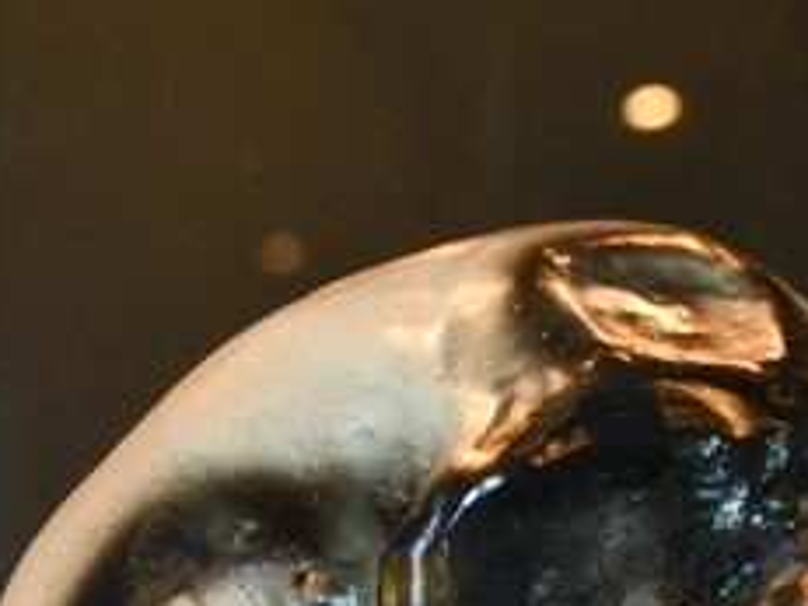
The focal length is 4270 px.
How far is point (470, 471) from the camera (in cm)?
74.1
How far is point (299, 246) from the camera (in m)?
0.996
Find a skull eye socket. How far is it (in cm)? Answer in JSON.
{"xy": [603, 544], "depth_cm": 74.9}
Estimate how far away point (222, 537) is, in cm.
78.2
